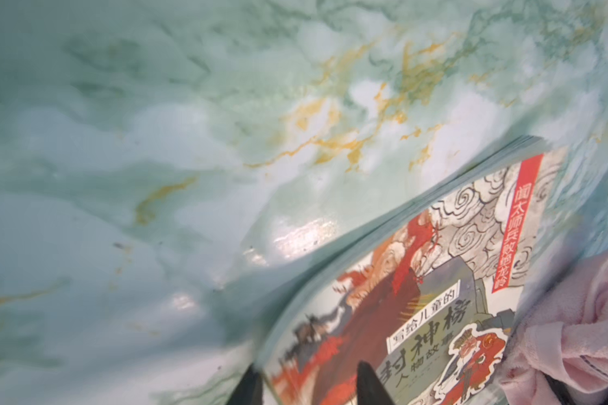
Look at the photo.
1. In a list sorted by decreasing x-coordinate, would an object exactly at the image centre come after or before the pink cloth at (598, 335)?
after
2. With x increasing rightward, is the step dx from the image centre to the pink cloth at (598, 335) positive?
yes
